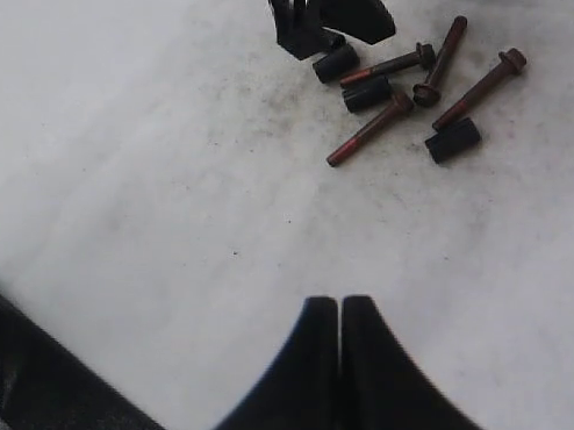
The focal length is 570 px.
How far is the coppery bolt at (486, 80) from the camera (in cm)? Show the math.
Actual size ≈ 6.8 cm
Endpoints: (438, 118), (521, 54)
Size in pixels = √((521 - 438)² + (118 - 54)²) = 105 px
Distance = focal length · actual size / size in pixels = 570 · 6.8 / 105 = 36.9 cm
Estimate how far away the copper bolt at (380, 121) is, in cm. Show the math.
Actual size ≈ 7.2 cm
Endpoints: (336, 166), (407, 96)
Size in pixels = √((407 - 336)² + (166 - 96)²) = 100 px
Distance = focal length · actual size / size in pixels = 570 · 7.2 / 100 = 41.0 cm
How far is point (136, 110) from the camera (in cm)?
52.5
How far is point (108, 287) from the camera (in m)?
0.459
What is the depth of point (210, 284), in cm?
42.3
